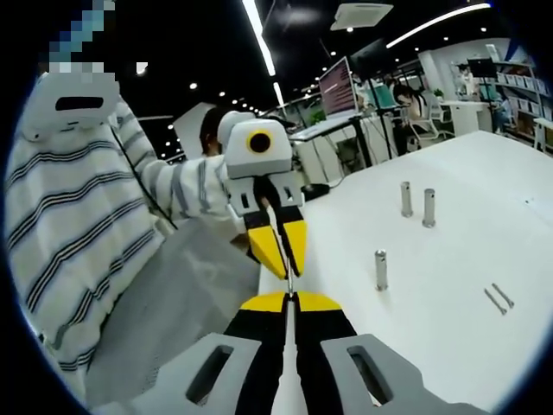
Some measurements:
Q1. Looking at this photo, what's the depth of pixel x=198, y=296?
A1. 22.8 cm

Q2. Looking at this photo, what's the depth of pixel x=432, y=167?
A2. 39.7 cm

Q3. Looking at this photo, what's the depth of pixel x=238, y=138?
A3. 17.8 cm

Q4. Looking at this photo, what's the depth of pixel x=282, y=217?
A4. 16.3 cm

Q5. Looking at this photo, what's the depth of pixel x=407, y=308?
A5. 15.9 cm

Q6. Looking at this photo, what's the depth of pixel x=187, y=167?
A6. 29.8 cm

